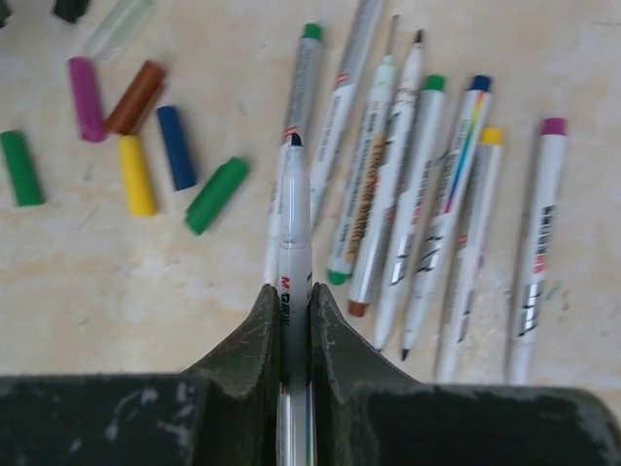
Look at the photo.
deeper object, point 238,188 vs the white pen near 294,214	Point 238,188.
depth of point 246,370	77 mm.
point 51,153 depth value	227 mm.
dist the white pen near 294,214 to point 468,135	98 mm.
measured distance point 279,20 to point 238,188	85 mm.
distance between point 246,370 and point 479,295	151 mm.
est. distance point 51,153 to point 4,85	47 mm.
point 468,135 depth (from camera)	187 mm.
